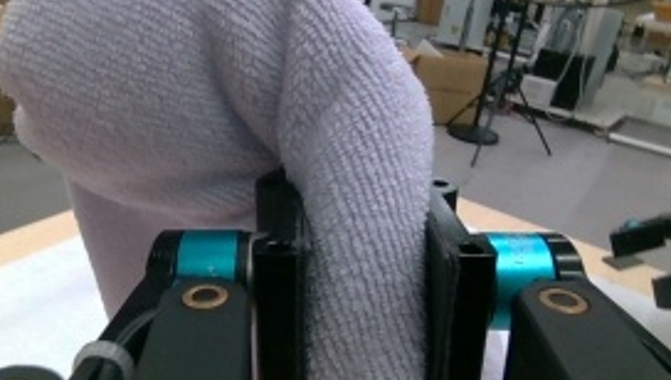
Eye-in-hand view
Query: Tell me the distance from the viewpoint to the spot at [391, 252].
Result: 8.4 centimeters
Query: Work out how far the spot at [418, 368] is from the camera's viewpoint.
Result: 8.3 centimeters
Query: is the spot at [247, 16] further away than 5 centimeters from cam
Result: yes
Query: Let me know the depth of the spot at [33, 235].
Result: 46.6 centimeters
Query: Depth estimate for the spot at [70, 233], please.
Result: 47.0 centimeters
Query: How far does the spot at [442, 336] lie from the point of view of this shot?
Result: 8.1 centimeters
